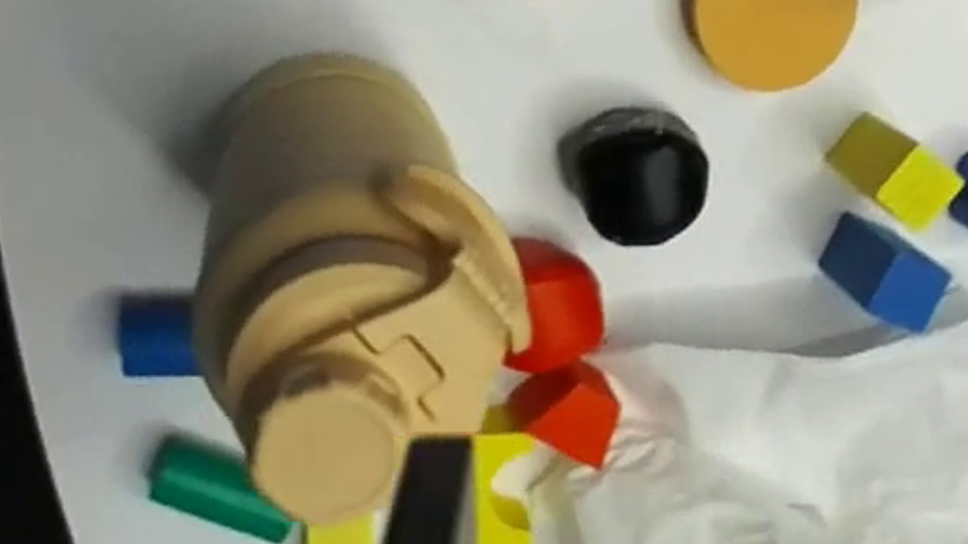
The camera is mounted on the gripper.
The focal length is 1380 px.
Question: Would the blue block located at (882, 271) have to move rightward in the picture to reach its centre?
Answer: no

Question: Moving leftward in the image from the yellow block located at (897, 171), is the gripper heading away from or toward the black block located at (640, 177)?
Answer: toward

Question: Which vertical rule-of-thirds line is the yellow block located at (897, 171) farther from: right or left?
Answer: left

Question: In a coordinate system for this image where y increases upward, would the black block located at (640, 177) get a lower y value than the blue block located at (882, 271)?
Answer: no

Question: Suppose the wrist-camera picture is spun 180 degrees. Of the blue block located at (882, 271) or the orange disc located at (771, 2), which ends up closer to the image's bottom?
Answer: the orange disc

